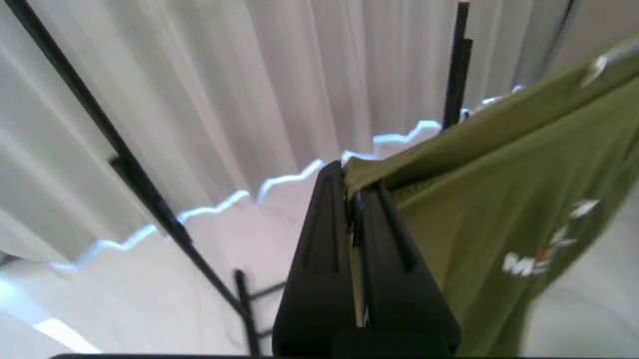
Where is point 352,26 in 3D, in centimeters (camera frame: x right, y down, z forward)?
(12.6, -55.7, 115.2)

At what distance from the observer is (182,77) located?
43.19 inches

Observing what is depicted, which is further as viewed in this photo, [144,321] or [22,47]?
[144,321]

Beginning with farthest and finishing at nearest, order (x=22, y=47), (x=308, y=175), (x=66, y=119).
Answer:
(x=308, y=175), (x=66, y=119), (x=22, y=47)

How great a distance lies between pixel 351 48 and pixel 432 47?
39.5cm

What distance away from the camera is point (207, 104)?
45.61 inches

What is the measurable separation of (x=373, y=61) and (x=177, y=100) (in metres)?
0.753

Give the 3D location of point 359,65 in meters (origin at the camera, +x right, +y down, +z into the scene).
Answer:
(0.164, -0.453, 1.253)

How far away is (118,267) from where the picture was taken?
52.29 inches

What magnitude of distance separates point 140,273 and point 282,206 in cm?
62.7

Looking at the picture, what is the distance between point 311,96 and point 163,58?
541 millimetres

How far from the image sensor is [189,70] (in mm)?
1072

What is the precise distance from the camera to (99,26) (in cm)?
92.3

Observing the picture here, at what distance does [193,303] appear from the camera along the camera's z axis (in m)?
1.168

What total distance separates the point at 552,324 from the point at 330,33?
115.7 cm

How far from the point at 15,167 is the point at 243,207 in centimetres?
80.5

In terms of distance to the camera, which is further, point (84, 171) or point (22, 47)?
point (84, 171)

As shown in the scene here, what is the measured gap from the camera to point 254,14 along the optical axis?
1.041 meters

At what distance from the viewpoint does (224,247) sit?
1.326 m

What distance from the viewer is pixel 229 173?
1415 mm

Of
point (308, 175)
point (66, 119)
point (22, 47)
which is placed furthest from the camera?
point (308, 175)

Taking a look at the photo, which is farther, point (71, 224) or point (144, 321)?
point (71, 224)

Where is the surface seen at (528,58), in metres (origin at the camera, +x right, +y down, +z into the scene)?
(1.015, -0.598, 1.546)
